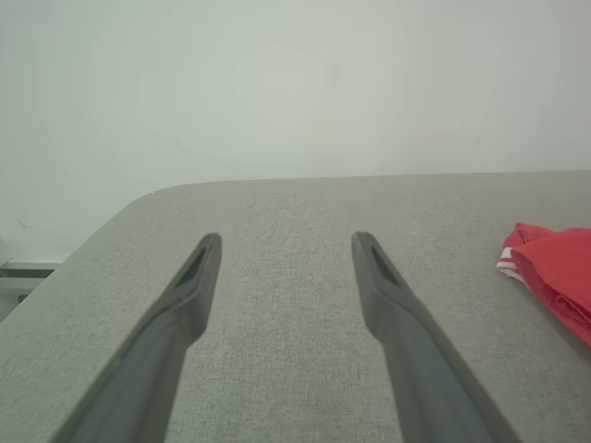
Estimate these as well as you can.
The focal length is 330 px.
Relative to the camera, point (x=390, y=81) is deeper than point (x=388, y=239) by 272mm.
The range from the camera to point (x=278, y=306) is 265mm.
The segment joining point (x=278, y=306) and point (x=390, y=81) has a length of 501mm.
Point (x=133, y=282) is at a depth of 311mm.
Comparing how far point (x=1, y=174) and point (x=243, y=110) are from the camera, the farther is point (x=1, y=174).
A straight line from point (x=133, y=282) to point (x=1, y=174) would be 723mm long.
